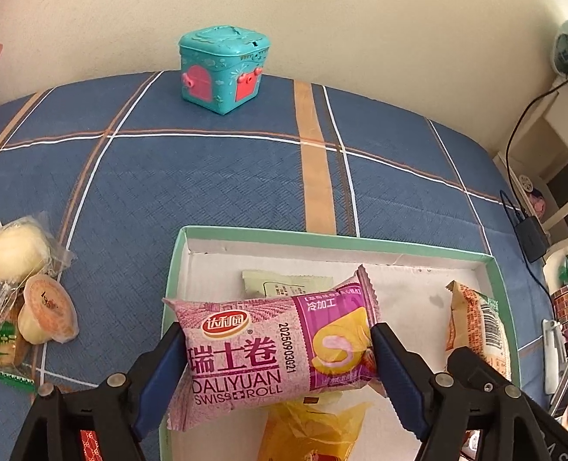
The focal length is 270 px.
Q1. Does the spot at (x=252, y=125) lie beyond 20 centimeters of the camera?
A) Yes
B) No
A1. A)

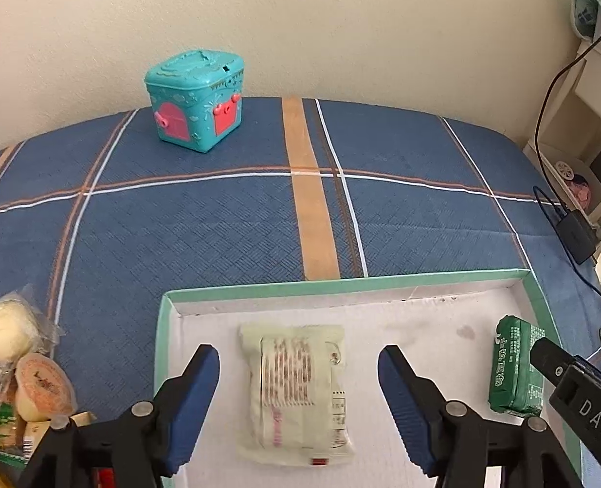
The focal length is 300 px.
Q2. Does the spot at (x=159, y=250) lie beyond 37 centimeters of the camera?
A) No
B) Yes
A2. A)

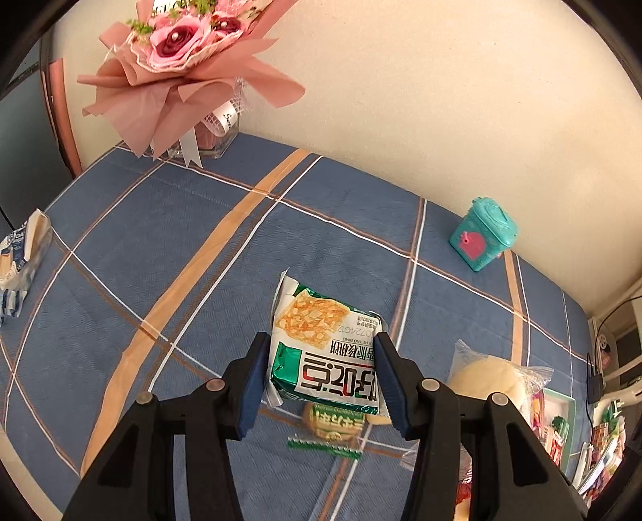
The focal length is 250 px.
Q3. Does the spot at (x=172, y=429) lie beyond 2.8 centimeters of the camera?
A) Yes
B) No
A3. A)

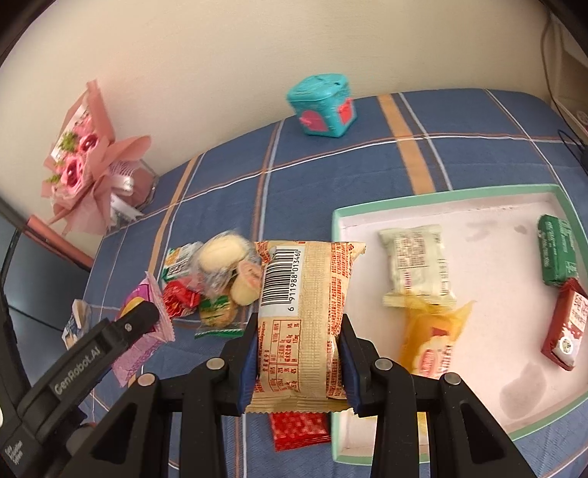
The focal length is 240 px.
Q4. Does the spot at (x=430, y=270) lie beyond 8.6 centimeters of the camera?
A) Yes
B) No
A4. A)

